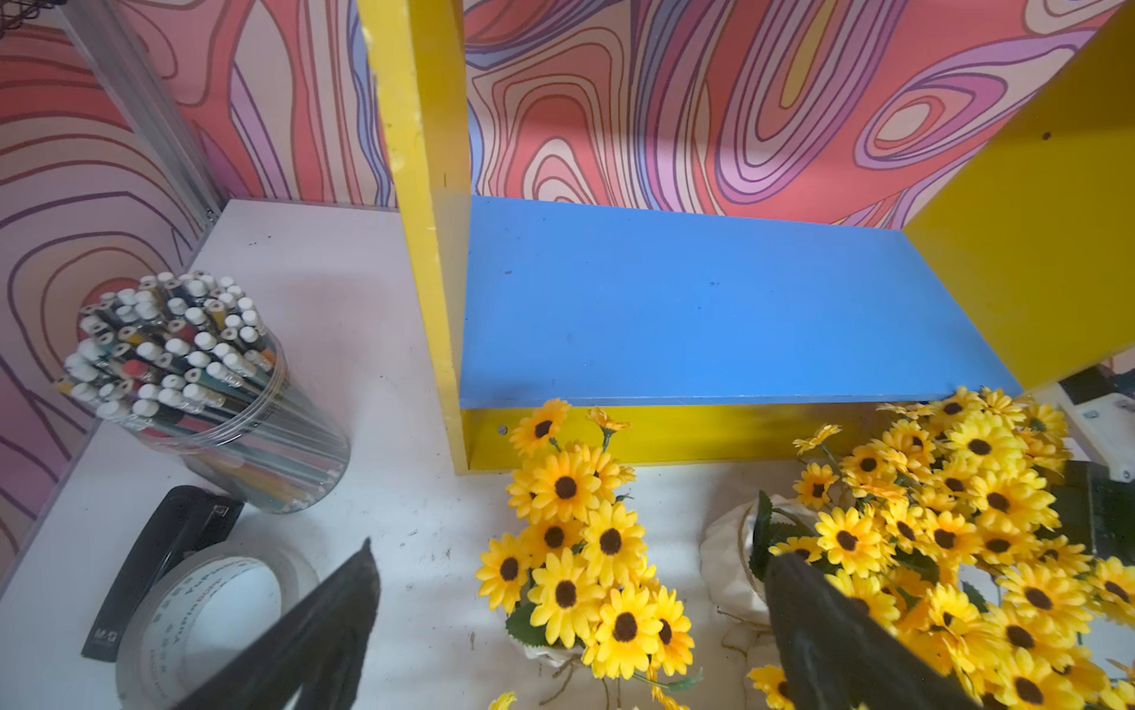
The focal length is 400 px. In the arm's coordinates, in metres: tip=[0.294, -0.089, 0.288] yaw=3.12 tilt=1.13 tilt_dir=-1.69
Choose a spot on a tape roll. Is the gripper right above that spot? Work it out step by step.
Tape roll: pixel (208, 608)
Spot straight below the gripper: (510, 633)
Gap right in the picture ~ -0.217 m
Gap up in the picture ~ 0.018 m
Picture right, in the arm's axes = (cos(yaw), sin(yaw)) = (cos(3.12), sin(3.12)) = (-1.000, 0.022)
Picture up, in the arm's axes = (-sin(yaw), cos(yaw)) = (-0.022, -1.000)
Move = gap right * picture right + gap up * picture up = -0.217 * (-1.000, 0.022) + 0.018 * (-0.022, -1.000) = (0.217, -0.023) m
Goal = tip + move = (0.294, -0.089) + (0.217, -0.023) = (0.511, -0.112) m
Distance to move = sqrt(0.217**2 + (-0.023)**2) = 0.218 m
Lined up (within 0.02 m)? 0.218 >= 0.02, so no
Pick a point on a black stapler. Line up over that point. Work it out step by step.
Black stapler: pixel (166, 554)
Spot straight below the gripper: (510, 633)
Gap right in the picture ~ -0.237 m
Gap up in the picture ~ 0.044 m
Picture right, in the arm's axes = (cos(yaw), sin(yaw)) = (cos(3.12), sin(3.12)) = (-1.000, 0.022)
Picture up, in the arm's axes = (-sin(yaw), cos(yaw)) = (-0.022, -1.000)
Move = gap right * picture right + gap up * picture up = -0.237 * (-1.000, 0.022) + 0.044 * (-0.022, -1.000) = (0.236, -0.049) m
Goal = tip + move = (0.294, -0.089) + (0.236, -0.049) = (0.530, -0.138) m
Distance to move = sqrt(0.236**2 + (-0.049)**2) = 0.241 m
Lined up to begin with (within 0.02 m)? 0.241 >= 0.02, so no
